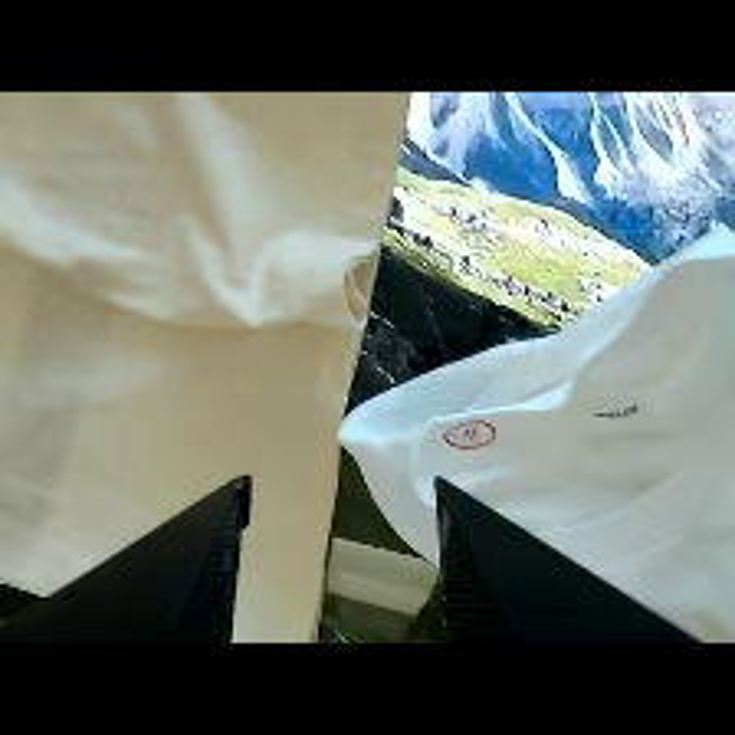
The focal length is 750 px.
> Does the surface at 80,411 sit beyond the 790 millimeters mark from the camera?
no
> Depth check: which is nearer the camera, the surface at 306,395 or the surface at 664,510?
surface at 664,510
> The surface at 175,441 vs the surface at 595,490, which is nearer the lens?
surface at 595,490
